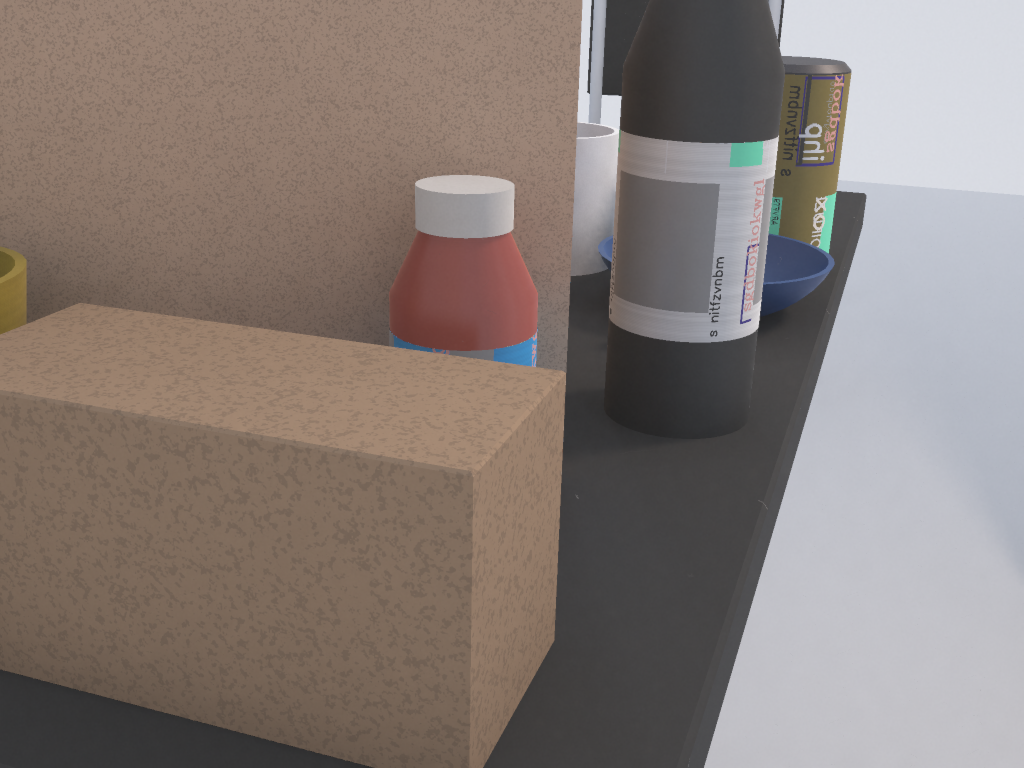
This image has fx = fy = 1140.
1. I'm checking: the spot at [370, 561] further than 10 cm from the camera? Answer in JSON.
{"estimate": true}
2. Does the spot at [864, 413] or the spot at [225, 237] sit farther from the camera? Answer in JSON.
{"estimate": "spot at [864, 413]"}
3. How far back from the lens is the spot at [650, 398] in cm? Roughly is fine. Answer in JSON.
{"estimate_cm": 45}
4. Camera distance of the spot at [117, 410] in cm? Roughly is fine. Answer in JSON.
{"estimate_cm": 25}
5. Estimate the camera's range to the spot at [566, 579]. Answer in cm. Roughly is fine. Answer in JSON.
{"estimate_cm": 35}
6. Quick one: depth of the spot at [21, 44] in cm? Roughly is fine. Answer in JSON.
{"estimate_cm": 34}
7. Could you work out the distance between the spot at [370, 561] and the spot at [566, 579] in cm? Roughly is fine. Answer in JSON.
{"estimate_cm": 11}
